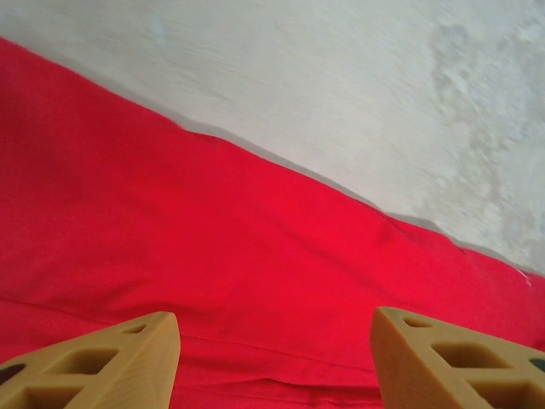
What is the remaining forward travel for the fingers to reach the red cloth at column 134, row 215 in millimetres? Around 69 millimetres
In the left-right direction, how far is the red cloth at column 134, row 215 from the fingers in millimetres? Left: 65 millimetres
